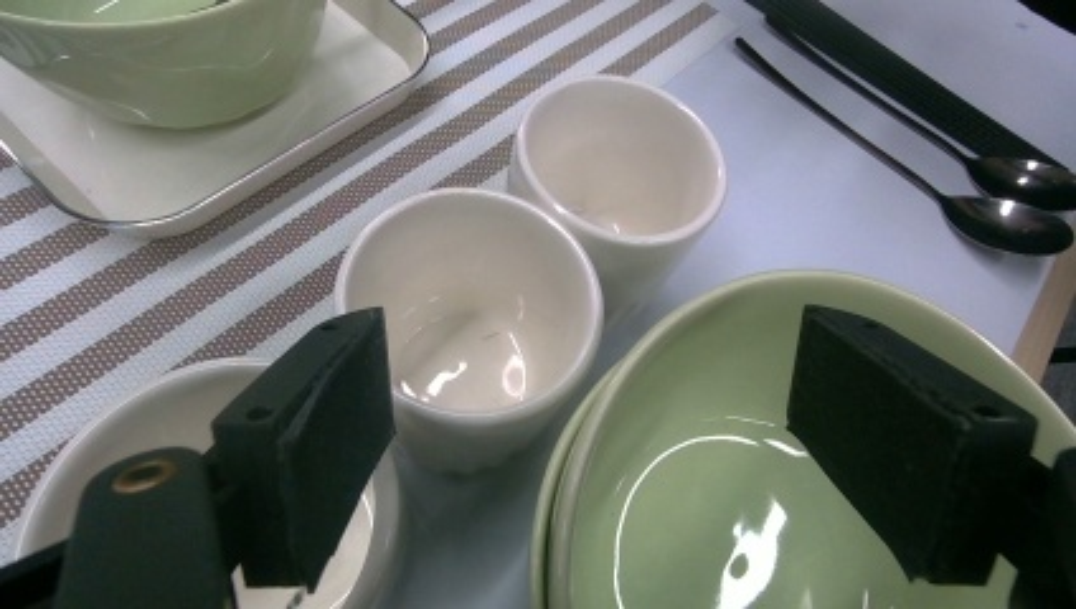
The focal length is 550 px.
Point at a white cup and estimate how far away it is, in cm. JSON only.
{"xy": [617, 161], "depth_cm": 19.5}
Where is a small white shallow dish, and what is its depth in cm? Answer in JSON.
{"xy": [163, 419], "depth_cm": 11.0}
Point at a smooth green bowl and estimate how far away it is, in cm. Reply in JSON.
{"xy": [704, 518], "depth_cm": 15.6}
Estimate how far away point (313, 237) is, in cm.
20.4
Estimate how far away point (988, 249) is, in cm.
26.4
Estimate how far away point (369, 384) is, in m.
0.09
